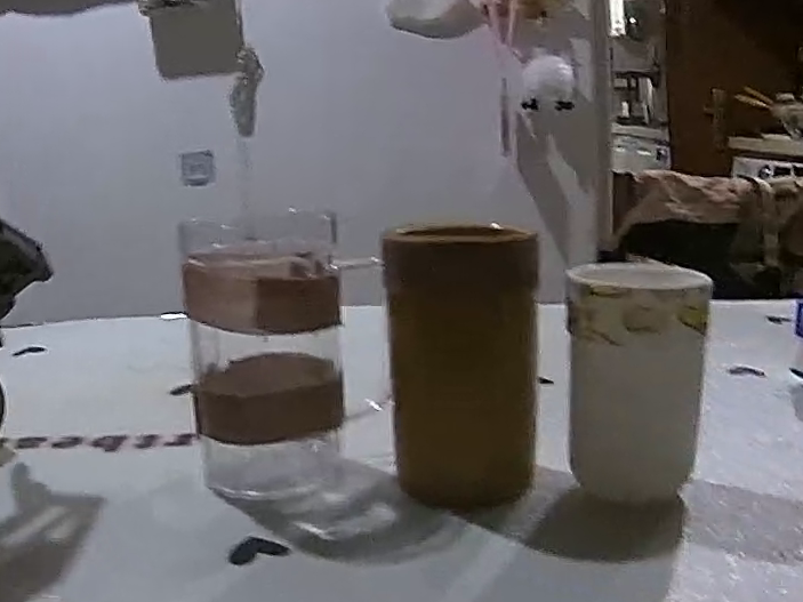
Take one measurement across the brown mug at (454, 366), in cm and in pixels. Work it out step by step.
Physical span: about 6.4 cm
Edges: (391, 366), (536, 366)
Span in the image = 536 - 391 = 145 px
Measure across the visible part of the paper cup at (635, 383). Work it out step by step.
Physical span: about 5.7 cm
Edges: (570, 383), (703, 383)
Span in the image = 703 - 570 = 133 px
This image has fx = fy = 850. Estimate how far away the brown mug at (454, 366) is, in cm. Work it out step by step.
Depth = focal length * physical span / span in the image = 850 * 6.4 / 145 = 37.5 cm
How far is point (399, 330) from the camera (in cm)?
37.2
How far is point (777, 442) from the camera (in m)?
0.42
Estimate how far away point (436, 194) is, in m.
1.33
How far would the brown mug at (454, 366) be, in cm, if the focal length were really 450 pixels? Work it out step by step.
Depth = focal length * physical span / span in the image = 450 * 6.4 / 145 = 19.9 cm
